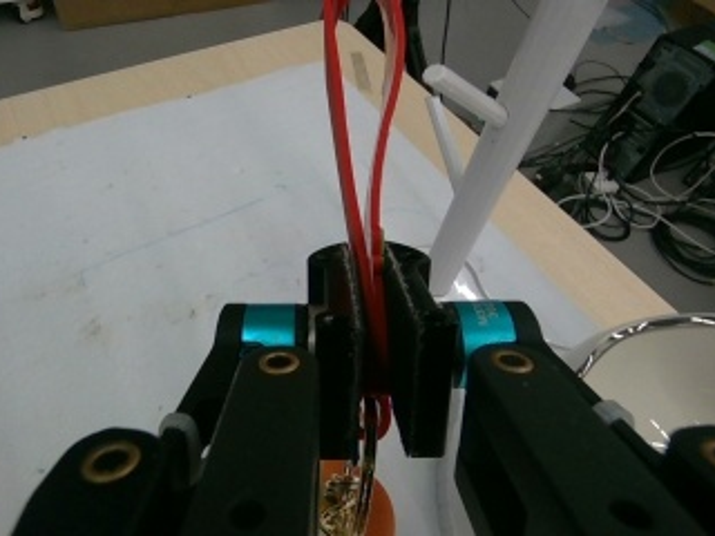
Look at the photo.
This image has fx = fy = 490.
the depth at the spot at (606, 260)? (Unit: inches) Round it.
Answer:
14 inches.
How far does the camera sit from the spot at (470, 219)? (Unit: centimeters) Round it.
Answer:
24 centimeters.
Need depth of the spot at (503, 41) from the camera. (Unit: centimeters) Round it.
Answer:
182 centimeters.
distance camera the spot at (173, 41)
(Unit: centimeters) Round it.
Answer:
152 centimeters.
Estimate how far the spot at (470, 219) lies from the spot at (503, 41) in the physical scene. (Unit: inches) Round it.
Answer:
72 inches.
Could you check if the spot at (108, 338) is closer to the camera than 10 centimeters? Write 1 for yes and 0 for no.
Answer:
0
